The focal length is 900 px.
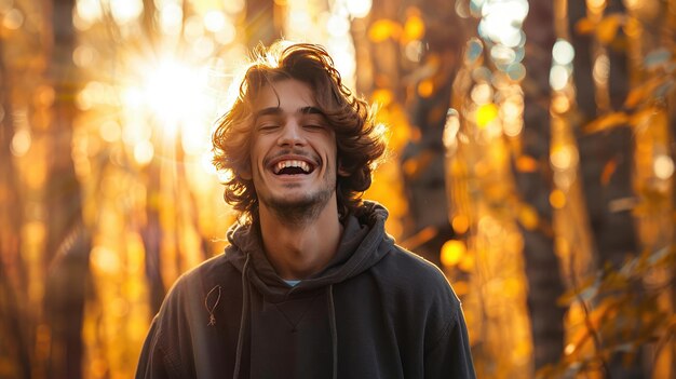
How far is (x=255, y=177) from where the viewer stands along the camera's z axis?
346 cm

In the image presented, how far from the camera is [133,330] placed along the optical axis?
88.1 feet

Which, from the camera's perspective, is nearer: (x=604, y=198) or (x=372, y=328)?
(x=372, y=328)

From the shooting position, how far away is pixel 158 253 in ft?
29.8

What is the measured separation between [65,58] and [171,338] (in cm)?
407

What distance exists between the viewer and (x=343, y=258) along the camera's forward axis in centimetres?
334

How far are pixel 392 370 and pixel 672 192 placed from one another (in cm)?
400

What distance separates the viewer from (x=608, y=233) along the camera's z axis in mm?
7402

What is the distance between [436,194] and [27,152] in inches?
600

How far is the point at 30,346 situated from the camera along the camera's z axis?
8.41 metres

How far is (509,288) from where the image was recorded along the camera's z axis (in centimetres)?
1227

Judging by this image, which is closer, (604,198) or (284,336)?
(284,336)

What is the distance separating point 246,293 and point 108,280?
2157cm

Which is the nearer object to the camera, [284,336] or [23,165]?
[284,336]

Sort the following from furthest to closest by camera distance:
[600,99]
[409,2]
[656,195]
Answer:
[600,99] → [409,2] → [656,195]

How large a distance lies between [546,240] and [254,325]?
4.72m

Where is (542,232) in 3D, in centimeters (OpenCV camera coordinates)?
(170, 36, 748)

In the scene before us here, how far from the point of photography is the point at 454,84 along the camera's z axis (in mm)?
5074

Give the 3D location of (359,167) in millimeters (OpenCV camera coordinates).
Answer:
(87, -89, 3705)

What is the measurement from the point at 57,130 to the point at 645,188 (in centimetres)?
447

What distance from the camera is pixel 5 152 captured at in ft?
33.3

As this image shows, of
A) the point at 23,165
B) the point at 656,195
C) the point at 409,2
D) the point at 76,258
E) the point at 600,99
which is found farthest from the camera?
the point at 23,165

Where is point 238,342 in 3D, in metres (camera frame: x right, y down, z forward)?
(-0.36, 0.56, 3.28)
